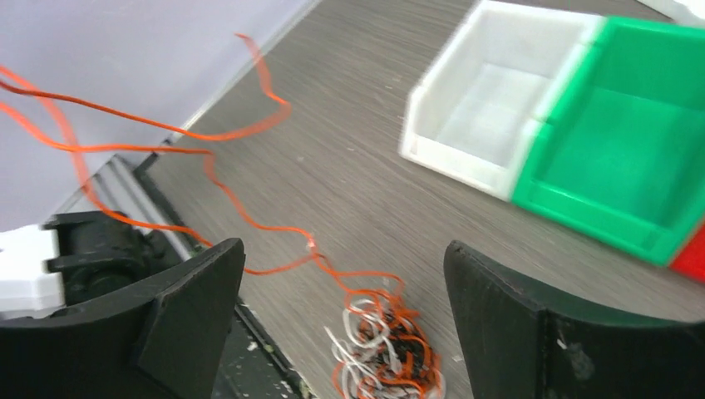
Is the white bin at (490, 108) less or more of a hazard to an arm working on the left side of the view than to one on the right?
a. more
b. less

b

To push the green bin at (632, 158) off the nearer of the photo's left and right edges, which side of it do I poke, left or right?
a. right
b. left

b

